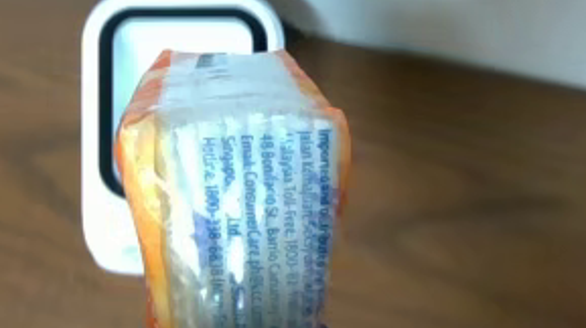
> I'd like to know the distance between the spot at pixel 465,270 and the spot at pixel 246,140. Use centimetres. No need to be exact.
Just about 30 centimetres.
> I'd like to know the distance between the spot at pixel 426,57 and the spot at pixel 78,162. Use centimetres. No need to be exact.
Just about 21 centimetres.
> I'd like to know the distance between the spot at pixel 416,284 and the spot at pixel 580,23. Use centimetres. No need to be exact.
Just about 15 centimetres.
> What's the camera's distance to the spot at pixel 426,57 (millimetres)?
Close to 388 millimetres.
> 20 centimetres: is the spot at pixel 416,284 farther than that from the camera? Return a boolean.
true
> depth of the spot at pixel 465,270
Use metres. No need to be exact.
Roughly 0.35 metres.
